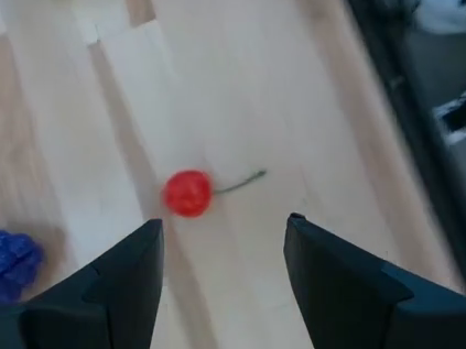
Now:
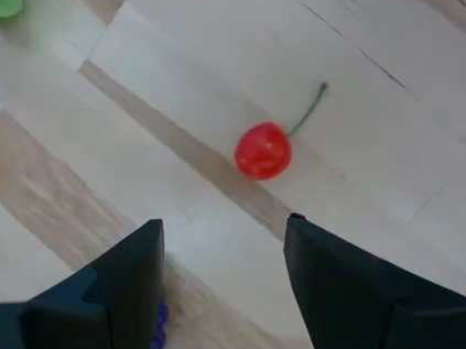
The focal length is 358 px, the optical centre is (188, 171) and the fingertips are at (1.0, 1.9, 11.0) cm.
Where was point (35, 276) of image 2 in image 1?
out of view
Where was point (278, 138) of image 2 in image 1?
[204, 188]
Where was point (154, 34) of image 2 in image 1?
[163, 57]
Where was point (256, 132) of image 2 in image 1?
[191, 175]
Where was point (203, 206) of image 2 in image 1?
[118, 210]
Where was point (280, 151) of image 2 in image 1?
[200, 199]
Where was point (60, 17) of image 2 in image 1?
out of view
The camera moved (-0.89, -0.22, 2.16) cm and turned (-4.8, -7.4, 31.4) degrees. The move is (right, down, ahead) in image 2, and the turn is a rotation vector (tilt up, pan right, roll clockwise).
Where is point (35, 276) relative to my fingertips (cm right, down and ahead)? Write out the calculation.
Same point in image 1: out of view, so can't triangulate
Estimated depth ≈ 20.8 cm
Right of the camera = (x − centre x) × depth / focal length = (35 − 188) × 20.8 / 358 = -8.9 cm
Down from the camera = (y − centre y) × depth / focal length = (276 − 171) × 20.8 / 358 = 6.1 cm
From the fingertips = (right, down, depth) − fingertips = (-8.9, 6.1, 20.8) − (1.0, 1.9, 11.0) = (-9.9, 4.2, 9.8) cm
Is that point where the fingertips would close? no
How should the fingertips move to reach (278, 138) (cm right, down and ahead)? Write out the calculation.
Same point in image 1: (204, 188)
Lens distortion: small
With the camera's turn undone = (204, 188) rotated by (4.8, 7.4, -31.4) degrees = (247, 136)
Parallax in x = 247 − 278 = -31 px
Pixels from centre = 247 − 188 = 59 px
Depth = (focal length × move right − pixels from centre × move ahead) / parallax = (358 × (-0.89) − 59 × 2.16) / (-31) = (-318.62 − 127.44) / (-31) = -446.06 / (-31) = 14.4 cm
Right of the camera = (x − centre x) × depth / focal length = (278 − 188) × 14.4 / 358 = 3.6 cm
Down from the camera = (y − centre y) × depth / focal length = (138 − 171) × 14.4 / 358 = -1.3 cm
From the fingertips = (right, down, depth) − fingertips = (3.6, -1.3, 14.4) − (1.0, 1.9, 11.0) = (2.6, -3.2, 3.4) cm
Is that point where the fingertips would close? no
